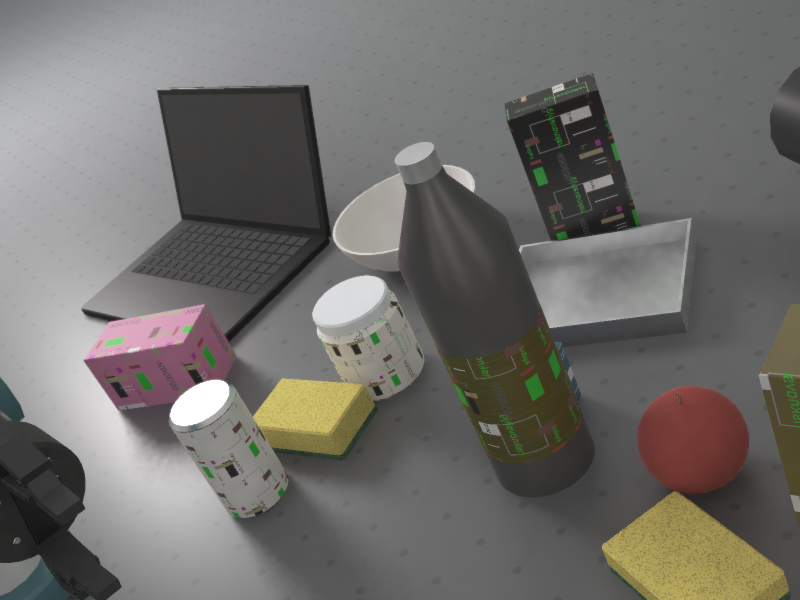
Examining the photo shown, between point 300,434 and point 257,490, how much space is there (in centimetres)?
7.0

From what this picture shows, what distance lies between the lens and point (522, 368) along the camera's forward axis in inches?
33.06

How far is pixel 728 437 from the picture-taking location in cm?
80.8

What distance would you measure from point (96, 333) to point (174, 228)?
0.215 meters

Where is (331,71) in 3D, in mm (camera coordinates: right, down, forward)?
(-116, -388, 1878)

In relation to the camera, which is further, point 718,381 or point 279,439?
point 279,439

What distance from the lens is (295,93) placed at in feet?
4.414

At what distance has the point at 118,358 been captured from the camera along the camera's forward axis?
3.973 ft

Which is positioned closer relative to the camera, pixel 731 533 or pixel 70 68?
pixel 731 533

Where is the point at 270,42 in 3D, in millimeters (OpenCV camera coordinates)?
(-249, -496, 2127)

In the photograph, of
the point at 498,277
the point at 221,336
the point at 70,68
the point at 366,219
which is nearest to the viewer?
the point at 498,277

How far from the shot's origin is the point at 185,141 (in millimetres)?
1530

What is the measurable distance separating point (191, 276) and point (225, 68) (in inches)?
30.94

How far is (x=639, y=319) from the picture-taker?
1.009m

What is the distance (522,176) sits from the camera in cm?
134.5

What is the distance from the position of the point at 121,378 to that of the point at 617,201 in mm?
574

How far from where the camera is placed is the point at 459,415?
103.3cm
